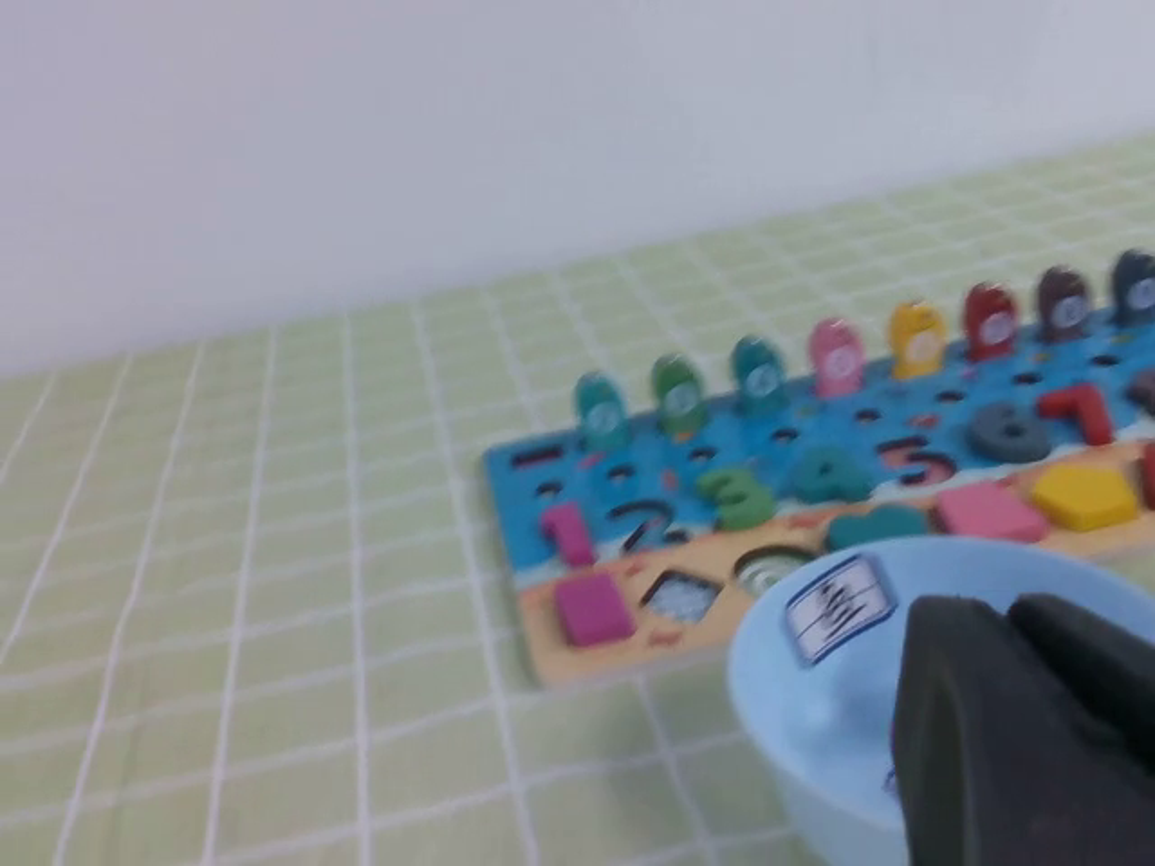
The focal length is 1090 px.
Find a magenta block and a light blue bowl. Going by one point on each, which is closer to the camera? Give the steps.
Magenta block: at (596, 614), depth: about 39.2 cm
Light blue bowl: at (816, 720), depth: about 33.6 cm
Comparison: 33.6 < 39.2
Closer to the camera: light blue bowl
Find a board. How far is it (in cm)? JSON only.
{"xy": [646, 524], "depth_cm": 44.9}
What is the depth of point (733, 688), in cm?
29.7
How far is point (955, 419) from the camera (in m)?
0.48
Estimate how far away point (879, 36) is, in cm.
73.9
